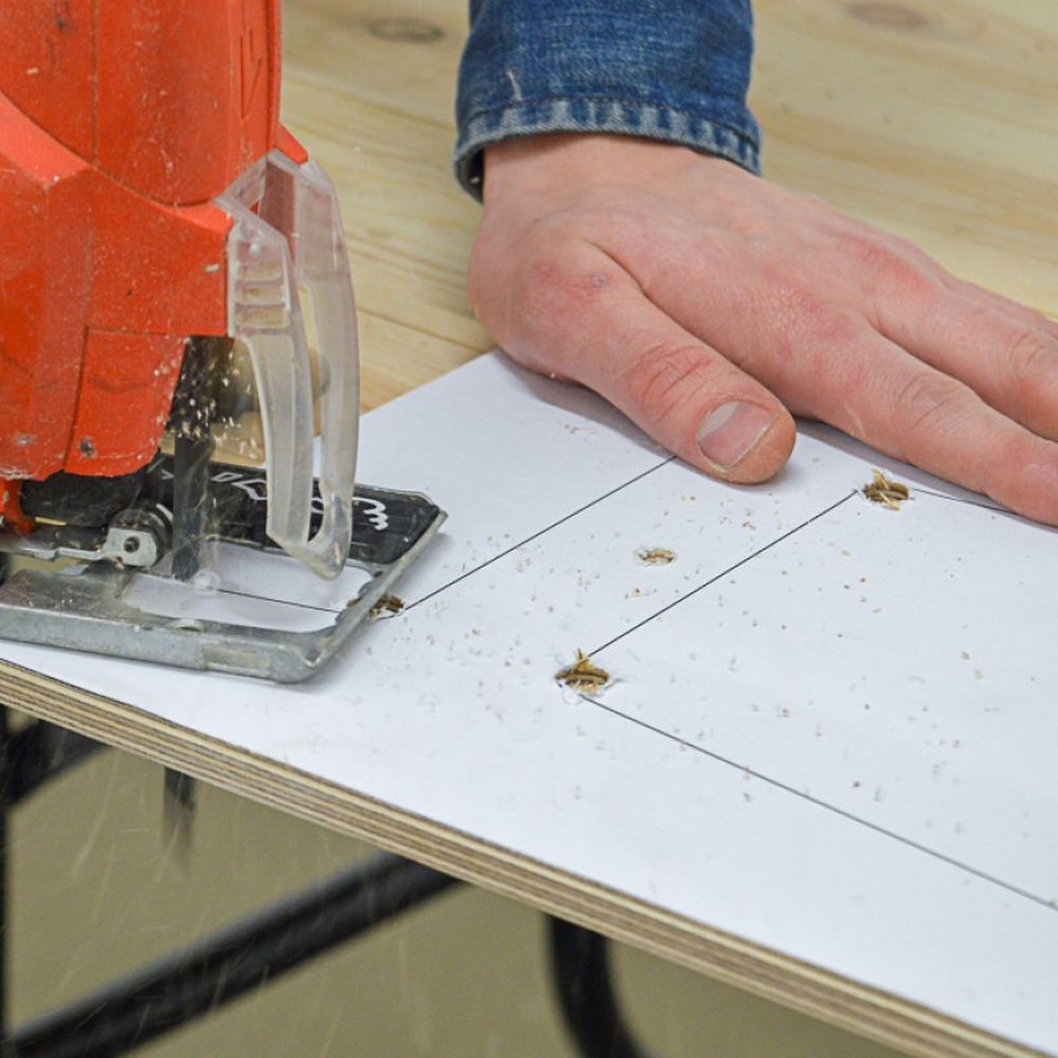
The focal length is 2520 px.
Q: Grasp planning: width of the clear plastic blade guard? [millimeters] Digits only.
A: 29
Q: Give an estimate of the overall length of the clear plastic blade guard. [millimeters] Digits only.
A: 114
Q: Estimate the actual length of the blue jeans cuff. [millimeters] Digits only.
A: 108
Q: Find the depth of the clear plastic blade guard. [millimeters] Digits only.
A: 658
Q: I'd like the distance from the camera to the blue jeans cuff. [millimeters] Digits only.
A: 920
